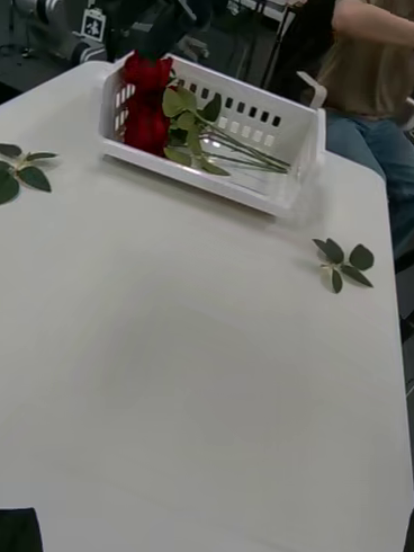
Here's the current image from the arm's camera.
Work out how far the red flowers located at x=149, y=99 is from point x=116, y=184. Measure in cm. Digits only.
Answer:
13.6
